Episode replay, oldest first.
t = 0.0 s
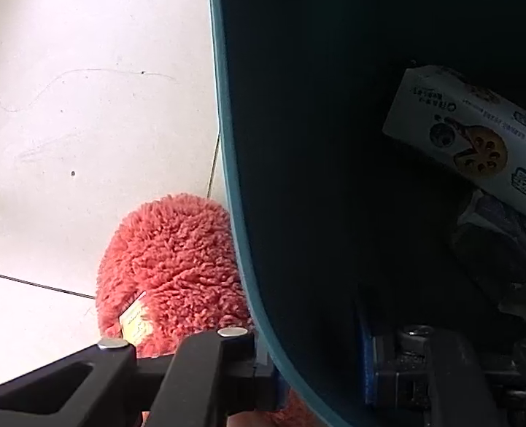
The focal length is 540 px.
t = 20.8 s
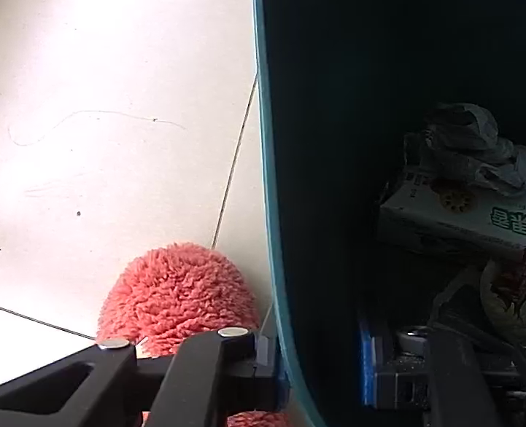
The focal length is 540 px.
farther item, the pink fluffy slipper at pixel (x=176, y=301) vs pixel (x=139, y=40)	Pixel (x=139, y=40)
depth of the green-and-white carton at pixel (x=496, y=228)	33.8 centimetres
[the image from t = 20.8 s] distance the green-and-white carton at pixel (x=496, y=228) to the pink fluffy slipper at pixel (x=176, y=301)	21.6 centimetres
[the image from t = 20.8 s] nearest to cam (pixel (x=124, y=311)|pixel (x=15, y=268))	Pixel (x=124, y=311)
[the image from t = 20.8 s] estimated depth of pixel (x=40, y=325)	46.1 centimetres
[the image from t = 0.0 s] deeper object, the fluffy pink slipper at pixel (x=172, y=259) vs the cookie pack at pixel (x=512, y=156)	The fluffy pink slipper
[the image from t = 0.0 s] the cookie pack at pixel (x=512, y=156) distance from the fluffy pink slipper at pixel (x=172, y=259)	22.4 centimetres
